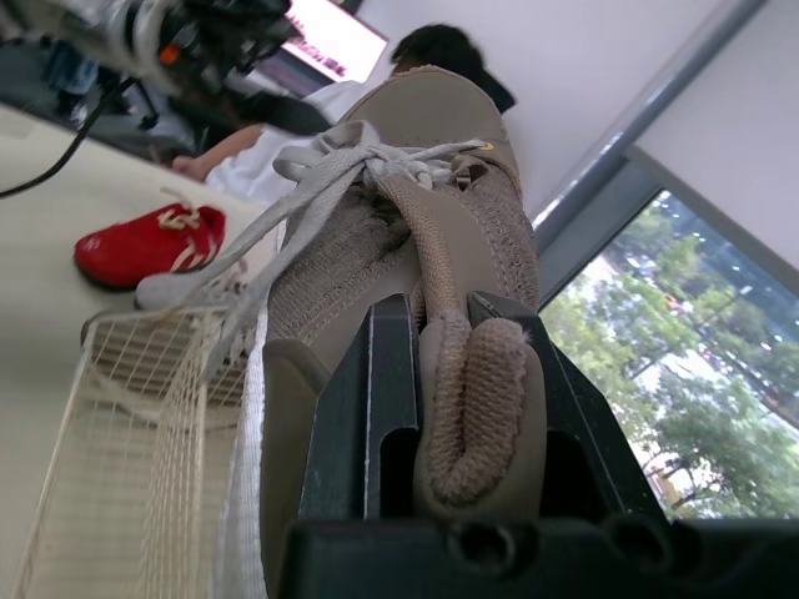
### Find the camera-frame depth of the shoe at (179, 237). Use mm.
496mm, roughly.

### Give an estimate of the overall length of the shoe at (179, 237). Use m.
0.150m, roughly.

